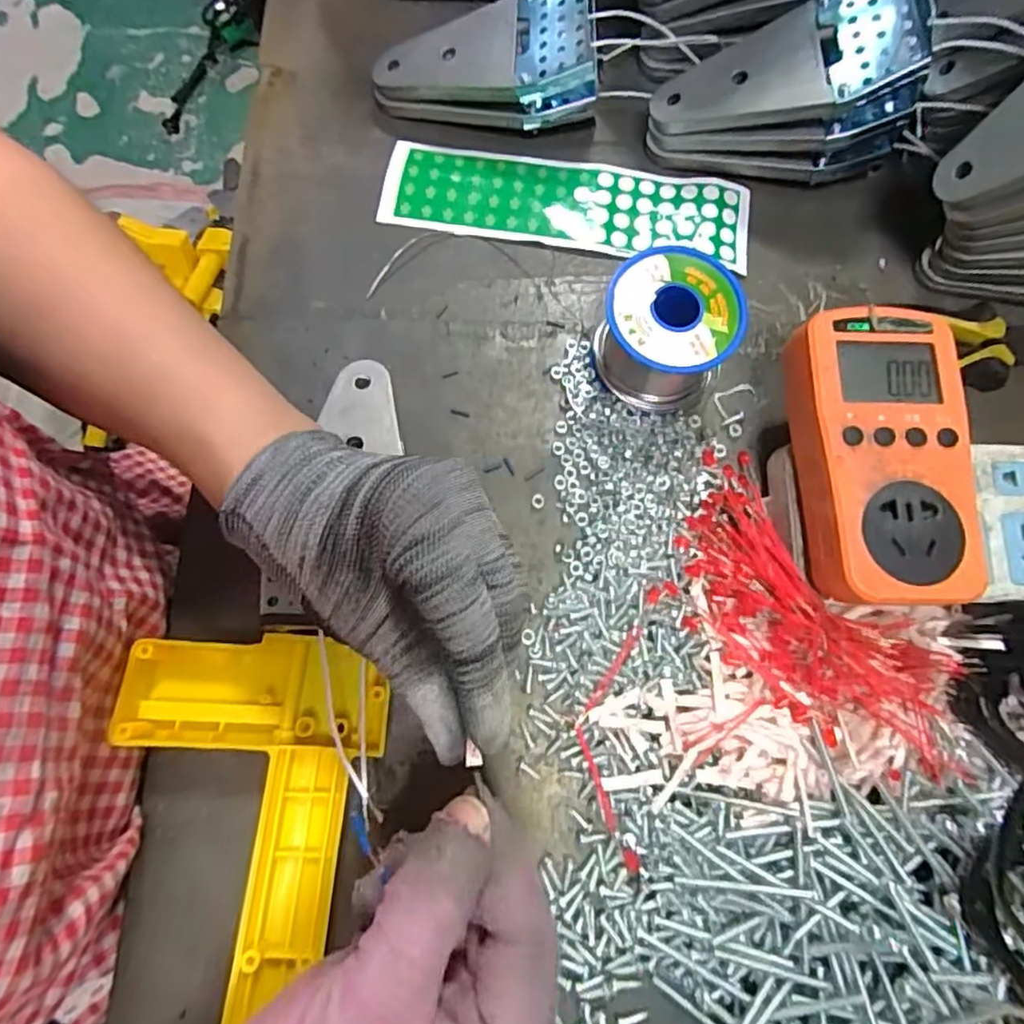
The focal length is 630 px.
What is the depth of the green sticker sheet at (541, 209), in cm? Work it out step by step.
Endpoints: (383, 180), (748, 229)
True span ≈ 22.5 cm
Apparent span = sqrt((748 - 383)^2 + (229 - 180)^2) = 368 px
Depth = focal length * true span / apparent span = 630 * 22.5 / 368 = 38.5 cm
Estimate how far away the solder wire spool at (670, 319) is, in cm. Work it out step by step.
Endpoints: (670, 246), (670, 411)
True span ≈ 8.6 cm
Apparent span = 411 - 246 = 165 px
Depth = focal length * true span / apparent span = 630 * 8.6 / 165 = 32.8 cm
